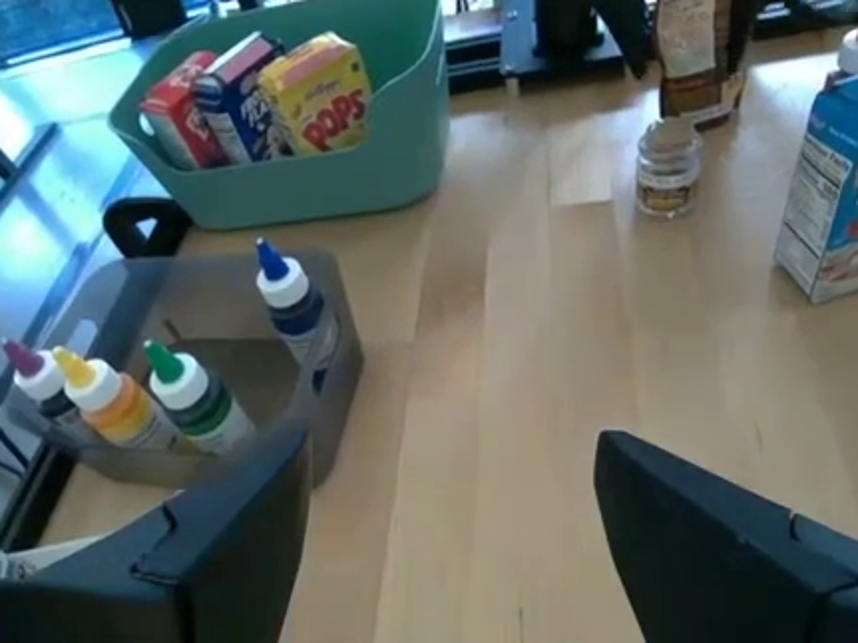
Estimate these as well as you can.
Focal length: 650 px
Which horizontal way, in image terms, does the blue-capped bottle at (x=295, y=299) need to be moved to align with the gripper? Right
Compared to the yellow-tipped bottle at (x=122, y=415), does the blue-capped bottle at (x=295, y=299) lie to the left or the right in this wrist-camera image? Right
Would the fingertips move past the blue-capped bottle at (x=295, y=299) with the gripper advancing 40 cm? Yes
